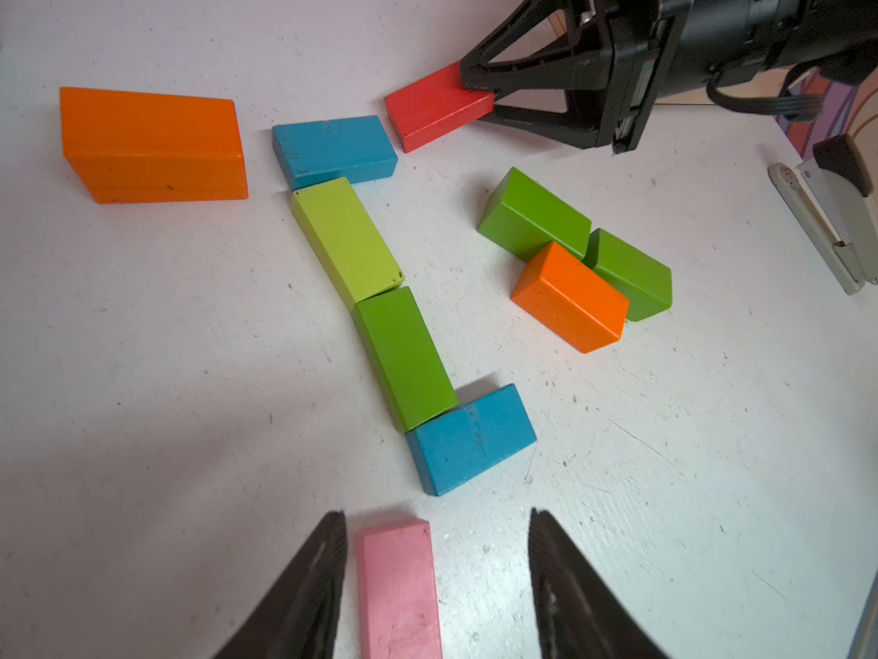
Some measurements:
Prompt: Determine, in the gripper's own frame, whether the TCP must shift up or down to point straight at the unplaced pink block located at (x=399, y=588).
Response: Down

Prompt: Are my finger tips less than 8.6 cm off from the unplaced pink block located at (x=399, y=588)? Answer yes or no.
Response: Yes

